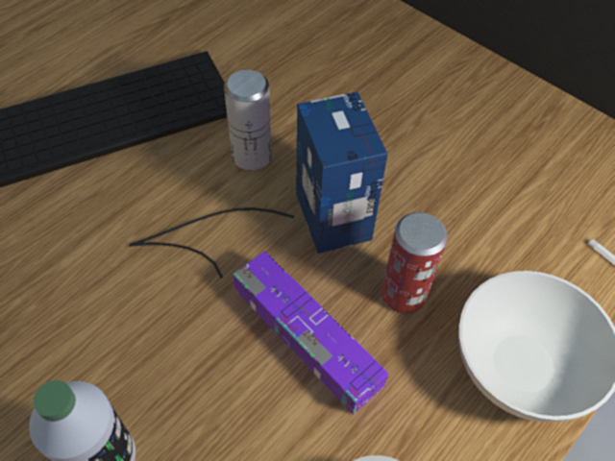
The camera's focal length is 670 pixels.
Give the depth of the box at column 310, row 331 relative to the camera. In cm, please.
71.3 centimeters

I'm trying to figure out if the surface at column 77, row 445 or the can at column 413, row 261 is closer to the camera. Which?
the surface at column 77, row 445

Give me the range from the camera to the keyboard at column 109, row 116. In cm, please.
91.0 centimeters

distance camera the surface at column 505, row 340
In cm, please.
74.8 centimeters

